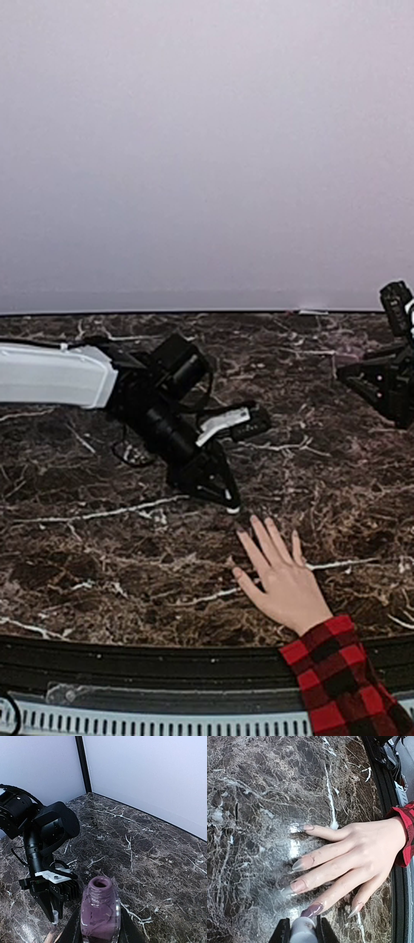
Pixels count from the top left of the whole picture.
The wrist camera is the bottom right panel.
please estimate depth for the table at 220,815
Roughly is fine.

Looks like 14 centimetres.

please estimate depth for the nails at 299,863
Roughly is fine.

Looks like 13 centimetres.

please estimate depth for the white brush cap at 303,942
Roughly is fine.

Looks like 7 centimetres.

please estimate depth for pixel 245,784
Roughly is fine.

Looks like 16 centimetres.

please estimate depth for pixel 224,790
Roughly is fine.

Looks like 14 centimetres.

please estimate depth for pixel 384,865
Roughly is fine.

Looks like 19 centimetres.

